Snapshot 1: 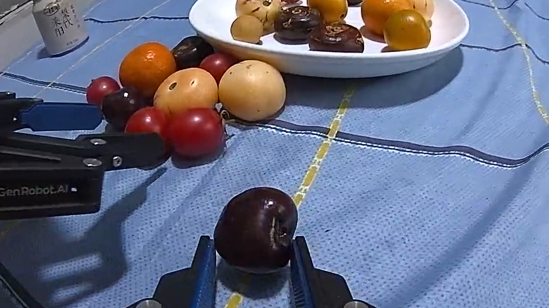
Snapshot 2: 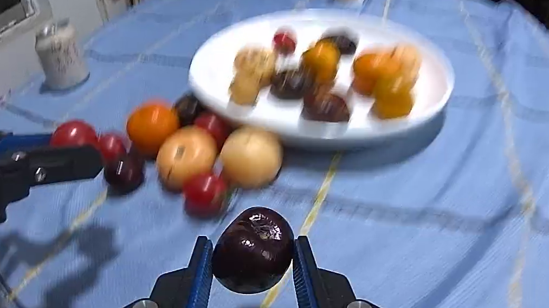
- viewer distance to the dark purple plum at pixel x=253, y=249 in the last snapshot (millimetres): 109
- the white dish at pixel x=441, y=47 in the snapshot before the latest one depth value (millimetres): 189
